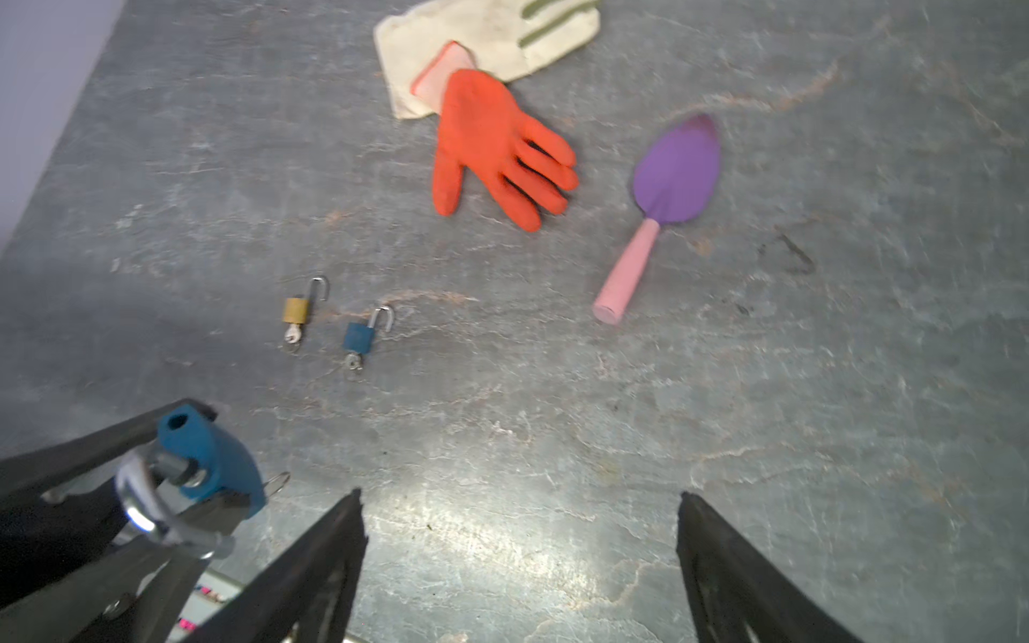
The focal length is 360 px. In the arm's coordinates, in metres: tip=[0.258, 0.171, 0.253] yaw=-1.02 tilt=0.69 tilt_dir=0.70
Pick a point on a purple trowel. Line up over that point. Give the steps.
Purple trowel: pixel (668, 184)
Spot straight below the gripper: (550, 429)
Offset right in the image ≈ 0.118 m
Offset up in the image ≈ 0.214 m
Image right, in the arm's axes = (cos(yaw), sin(yaw)) = (cos(-1.02), sin(-1.02)) = (0.523, -0.852)
Image up, in the arm's axes = (-sin(yaw), cos(yaw)) = (0.852, 0.523)
Move = offset right × image right + offset up × image up = 0.118 × (0.523, -0.852) + 0.214 × (0.852, 0.523) = (0.244, 0.011) m
New position = tip + move = (0.258, 0.171) + (0.244, 0.011) = (0.502, 0.182) m
Distance to move = √(0.244² + 0.011²) = 0.244 m
Lined up already (within 0.02 m)? 0.244 ≥ 0.02, so no
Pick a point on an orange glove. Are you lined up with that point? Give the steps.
Orange glove: pixel (489, 145)
Spot straight below the gripper: (550, 429)
Offset right in the image ≈ -0.053 m
Offset up in the image ≈ 0.257 m
Image right, in the arm's axes = (cos(yaw), sin(yaw)) = (cos(-1.02), sin(-1.02)) = (0.523, -0.852)
Image up, in the arm's axes = (-sin(yaw), cos(yaw)) = (0.852, 0.523)
Move = offset right × image right + offset up × image up = -0.053 × (0.523, -0.852) + 0.257 × (0.852, 0.523) = (0.191, 0.180) m
New position = tip + move = (0.258, 0.171) + (0.191, 0.180) = (0.449, 0.351) m
Distance to move = √(0.191² + 0.180²) = 0.262 m
Lined up (within 0.02 m)? 0.262 ≥ 0.02, so no
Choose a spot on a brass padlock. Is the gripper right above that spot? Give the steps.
Brass padlock: pixel (295, 309)
Spot straight below the gripper: (550, 429)
Offset right in the image ≈ -0.257 m
Offset up in the image ≈ 0.110 m
Image right, in the arm's axes = (cos(yaw), sin(yaw)) = (cos(-1.02), sin(-1.02)) = (0.523, -0.852)
Image up, in the arm's axes = (-sin(yaw), cos(yaw)) = (0.852, 0.523)
Move = offset right × image right + offset up × image up = -0.257 × (0.523, -0.852) + 0.110 × (0.852, 0.523) = (-0.041, 0.276) m
New position = tip + move = (0.258, 0.171) + (-0.041, 0.276) = (0.217, 0.447) m
Distance to move = √((-0.041)² + 0.276²) = 0.279 m
Lined up (within 0.02 m)? 0.279 ≥ 0.02, so no
